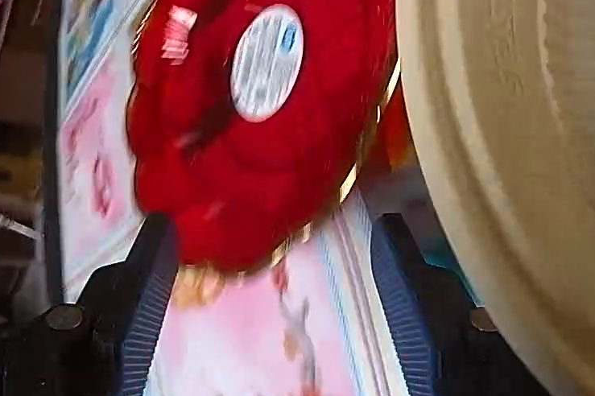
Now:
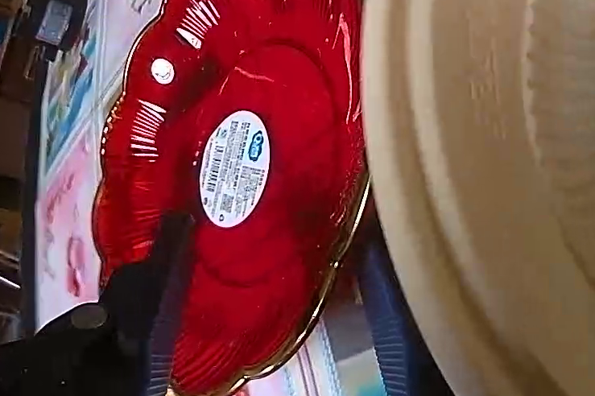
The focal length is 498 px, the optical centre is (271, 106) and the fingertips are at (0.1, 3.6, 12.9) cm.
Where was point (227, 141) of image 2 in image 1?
[259, 38]
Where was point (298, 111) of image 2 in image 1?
[329, 2]
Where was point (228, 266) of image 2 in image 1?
[261, 154]
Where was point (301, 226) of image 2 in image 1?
[334, 106]
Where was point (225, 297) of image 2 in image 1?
[259, 184]
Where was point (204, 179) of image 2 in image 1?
[236, 76]
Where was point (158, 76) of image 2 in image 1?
out of view
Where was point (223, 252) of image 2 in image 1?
[256, 143]
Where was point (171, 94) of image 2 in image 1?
[200, 2]
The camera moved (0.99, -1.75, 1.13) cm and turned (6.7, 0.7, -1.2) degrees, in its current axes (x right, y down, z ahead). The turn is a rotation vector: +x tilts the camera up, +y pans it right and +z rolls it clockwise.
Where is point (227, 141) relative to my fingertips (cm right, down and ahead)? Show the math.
Same point in image 1: (259, 38)
Lens distortion: small
With the camera's turn undone = (259, 38) rotated by (-6.7, -0.7, 1.2) degrees = (254, 96)
Parallax in y = 96 − 141 = -45 px
Pixels from centre = 96 − 106 = -10 px
Depth = (focal length × move down − pixels from centre × move ahead) / parallax = (498 × (-1.75) − (-10) × 1.13) / (-45) = (-871.5 − (-11.3)) / (-45) = -860.2 / (-45) = 19.1 cm
Right of the camera = (x − centre x) × depth / focal length = (227 − 271) × 19.1 / 498 = -1.7 cm
Down from the camera = (y − centre y) × depth / focal length = (141 − 106) × 19.1 / 498 = 1.3 cm
From the fingertips = (right, down, depth) − fingertips = (-1.7, 1.3, 19.1) − (0.1, 3.6, 12.9) = (-1.8, -2.3, 6.2) cm
Between the fingers? no
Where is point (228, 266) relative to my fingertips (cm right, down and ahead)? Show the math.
Same point in image 1: (261, 154)
Lens distortion: too large to triangulate
Estimated depth ≈ 15.9 cm
Right of the camera ≈ -1.5 cm
Down from the camera ≈ 5.3 cm
From the fingertips = (right, down, depth) − fingertips = (-1.5, 5.3, 15.9) − (0.1, 3.6, 12.9) = (-1.6, 1.7, 3.0) cm
Between the fingers? no
